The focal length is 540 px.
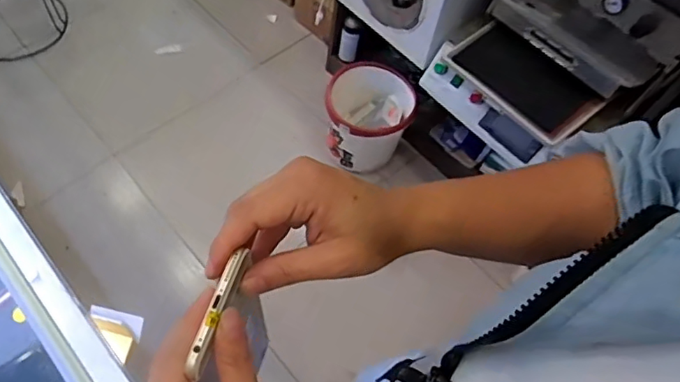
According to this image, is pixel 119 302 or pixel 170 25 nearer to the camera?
pixel 119 302

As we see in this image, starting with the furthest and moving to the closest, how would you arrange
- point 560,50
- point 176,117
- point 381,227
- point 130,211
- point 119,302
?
point 176,117 > point 130,211 > point 119,302 > point 560,50 > point 381,227

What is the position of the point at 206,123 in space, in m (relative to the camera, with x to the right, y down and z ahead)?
(-0.429, -0.212, 1.689)

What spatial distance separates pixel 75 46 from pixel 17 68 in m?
0.20

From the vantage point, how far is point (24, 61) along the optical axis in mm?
1652

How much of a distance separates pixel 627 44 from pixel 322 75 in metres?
0.91

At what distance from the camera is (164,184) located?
1578 millimetres

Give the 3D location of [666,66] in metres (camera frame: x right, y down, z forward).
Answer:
(0.581, -0.222, 1.102)

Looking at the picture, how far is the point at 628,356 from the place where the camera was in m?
0.23

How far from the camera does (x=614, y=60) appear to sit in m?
1.14

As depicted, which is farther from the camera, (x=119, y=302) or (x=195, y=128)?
(x=195, y=128)

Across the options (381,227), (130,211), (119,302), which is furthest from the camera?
(130,211)

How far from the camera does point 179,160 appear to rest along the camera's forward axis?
5.329 ft

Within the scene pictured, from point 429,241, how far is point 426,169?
4.496 ft

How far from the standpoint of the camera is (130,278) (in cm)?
139.7

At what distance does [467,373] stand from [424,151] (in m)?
1.43

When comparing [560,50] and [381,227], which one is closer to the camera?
[381,227]

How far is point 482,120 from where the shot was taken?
1.29 meters

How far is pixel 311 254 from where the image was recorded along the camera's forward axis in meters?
0.29

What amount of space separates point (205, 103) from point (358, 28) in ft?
1.72

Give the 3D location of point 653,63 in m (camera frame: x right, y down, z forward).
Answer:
(0.565, -0.230, 1.112)

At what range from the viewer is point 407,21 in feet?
4.43

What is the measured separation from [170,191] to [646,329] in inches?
58.77
